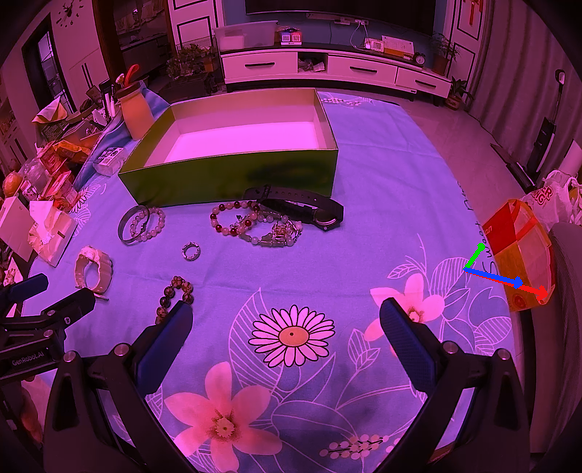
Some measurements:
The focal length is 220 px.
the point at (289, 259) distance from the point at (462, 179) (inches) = 52.0
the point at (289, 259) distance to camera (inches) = 9.1
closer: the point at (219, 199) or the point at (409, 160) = point at (219, 199)
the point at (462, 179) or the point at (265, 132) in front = point at (265, 132)
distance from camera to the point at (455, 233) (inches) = 9.5
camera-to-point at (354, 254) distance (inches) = 9.1
